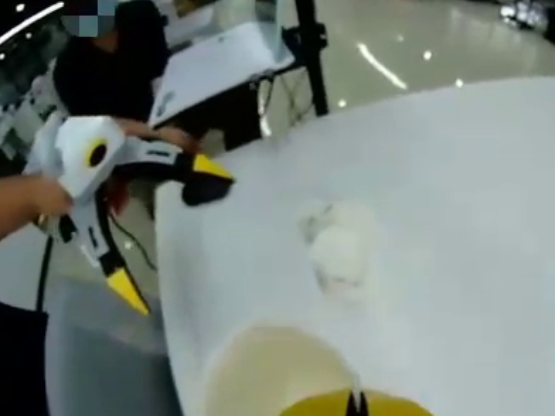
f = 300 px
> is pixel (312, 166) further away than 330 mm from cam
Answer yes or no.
Yes.
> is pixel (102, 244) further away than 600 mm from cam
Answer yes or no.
No.
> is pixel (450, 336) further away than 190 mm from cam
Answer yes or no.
Yes.
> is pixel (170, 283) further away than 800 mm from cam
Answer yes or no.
No.
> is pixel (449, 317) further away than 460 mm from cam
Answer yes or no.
No.
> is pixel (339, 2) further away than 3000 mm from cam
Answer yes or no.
Yes.
